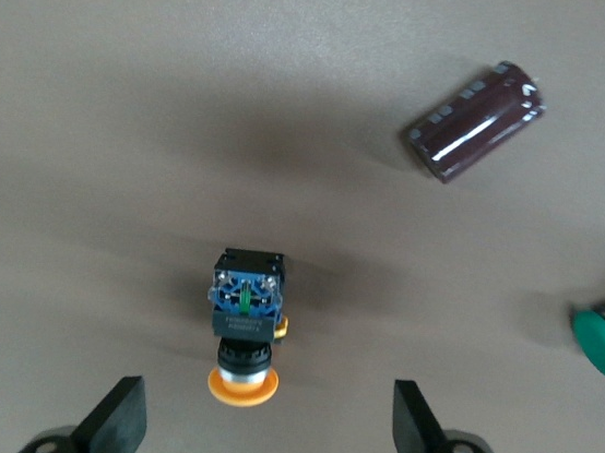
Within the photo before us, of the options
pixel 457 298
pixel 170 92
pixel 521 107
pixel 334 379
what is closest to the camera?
pixel 521 107

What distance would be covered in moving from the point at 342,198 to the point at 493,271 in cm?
9.3

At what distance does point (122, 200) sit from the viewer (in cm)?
22.3

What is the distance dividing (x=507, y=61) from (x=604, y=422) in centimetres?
23.5

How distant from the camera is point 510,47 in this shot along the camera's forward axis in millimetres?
193

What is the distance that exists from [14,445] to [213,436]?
0.139m

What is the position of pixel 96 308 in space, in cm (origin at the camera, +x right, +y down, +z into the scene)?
(-12.1, 4.8, 24.6)

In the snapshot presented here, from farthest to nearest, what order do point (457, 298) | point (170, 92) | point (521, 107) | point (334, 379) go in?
1. point (334, 379)
2. point (457, 298)
3. point (170, 92)
4. point (521, 107)

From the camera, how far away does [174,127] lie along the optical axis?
21.0 cm

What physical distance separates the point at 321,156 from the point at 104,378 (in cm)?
19.4

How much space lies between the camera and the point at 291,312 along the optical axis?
243mm

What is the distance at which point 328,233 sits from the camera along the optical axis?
226mm

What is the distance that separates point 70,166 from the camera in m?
0.218

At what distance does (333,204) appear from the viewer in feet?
0.724

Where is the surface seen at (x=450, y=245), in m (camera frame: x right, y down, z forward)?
(0.079, 0.010, 0.226)

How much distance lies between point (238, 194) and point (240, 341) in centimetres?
7.8

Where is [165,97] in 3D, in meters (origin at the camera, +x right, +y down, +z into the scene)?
(-0.066, -0.062, 0.205)

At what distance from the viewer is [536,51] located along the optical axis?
0.193 metres

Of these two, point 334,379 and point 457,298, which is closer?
point 457,298

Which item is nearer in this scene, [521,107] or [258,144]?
[521,107]

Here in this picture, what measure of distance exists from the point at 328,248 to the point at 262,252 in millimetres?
36

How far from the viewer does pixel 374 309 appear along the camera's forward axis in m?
0.241
